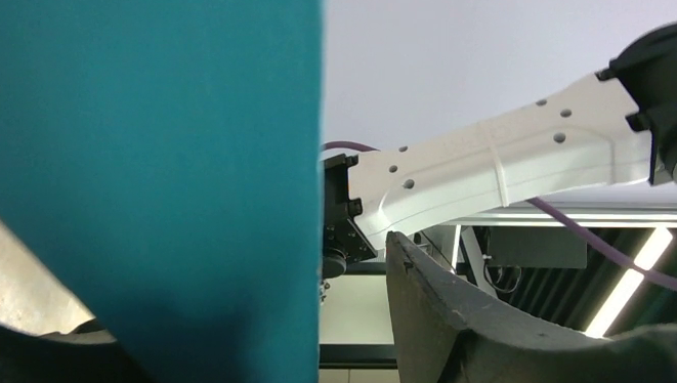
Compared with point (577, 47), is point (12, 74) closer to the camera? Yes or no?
yes
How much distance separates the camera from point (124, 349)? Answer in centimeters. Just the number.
5.2
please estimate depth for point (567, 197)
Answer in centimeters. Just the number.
76.5
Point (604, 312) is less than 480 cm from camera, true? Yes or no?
yes
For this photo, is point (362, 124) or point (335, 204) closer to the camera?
point (335, 204)
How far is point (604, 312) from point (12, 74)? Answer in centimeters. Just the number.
309.3
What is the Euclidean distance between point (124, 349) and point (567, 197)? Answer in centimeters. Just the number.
82.5
